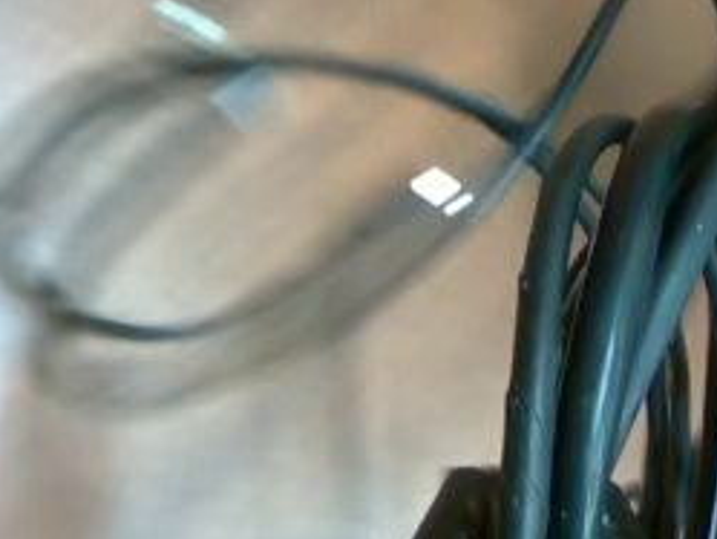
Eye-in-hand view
What depth would a depth sensor at the camera report for pixel column 200, row 451 in cm?

It's roughly 32.7 centimetres from the lens.

How far into the scene is pixel column 182, row 15, counting from the camera in cm?

Close to 33.8 centimetres.

I want to know how far pixel column 84, row 430 is from the camera. (Unit: cm)

Looks like 31.5 centimetres.

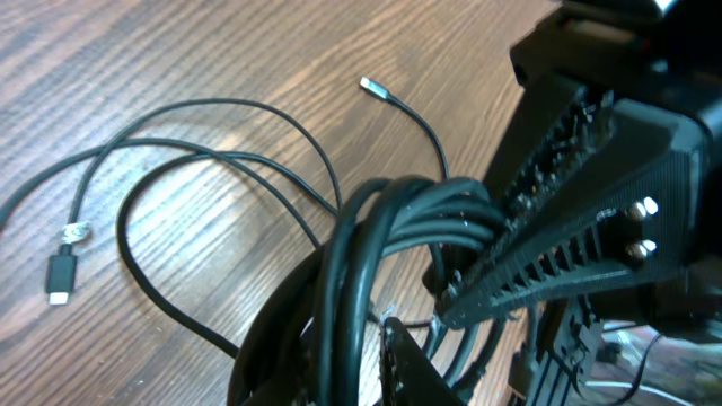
What depth would a depth sensor at the camera report for pixel column 510, row 200 in cm?

It's roughly 11.1 centimetres from the lens.

How far into the scene is pixel column 579, row 263, counting from the camera in cm?

Close to 12.0 centimetres.

I want to know how far pixel column 369, row 65 is from the camera. (Unit: cm)

Looks like 35.4 centimetres.

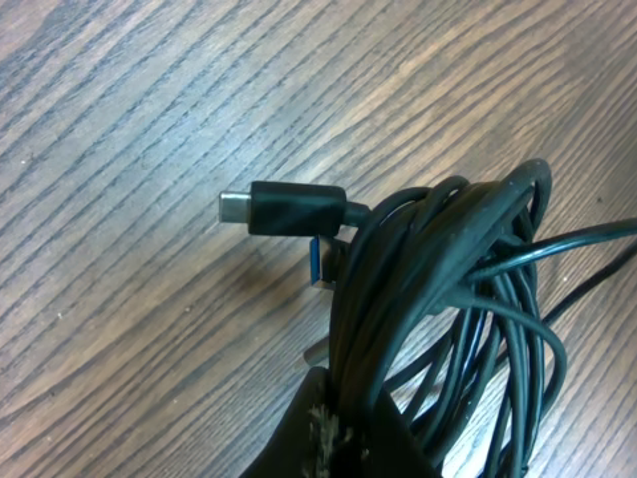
What depth would a depth sensor at the camera report for pixel column 266, row 94 in cm?

It's roughly 18.9 centimetres from the lens.

How far into the scene is pixel column 162, row 344, counting from the camera in cm?

Close to 18.3 centimetres.

I want to know how far pixel column 129, row 387 is from the camera. (Unit: cm)

Looks like 18.0 centimetres.

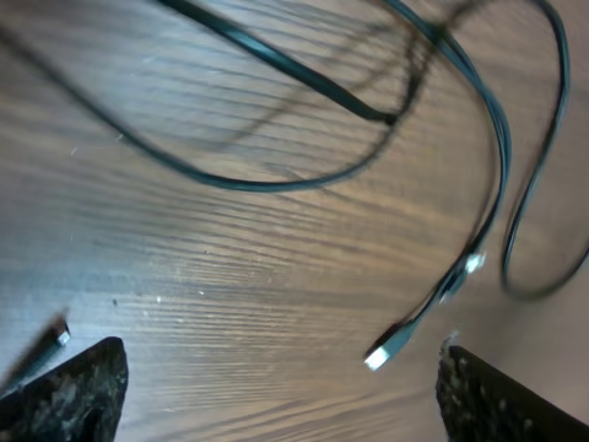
What depth would a depth sensor at the camera report for pixel column 182, row 27 in cm?

It's roughly 17.1 centimetres from the lens.

How far into the scene is pixel column 82, row 343, counting from the camera in cm?

Close to 20.2 centimetres.

I want to know how far pixel column 400, row 349 is from the camera. (Unit: cm)

Looks like 32.5 centimetres.

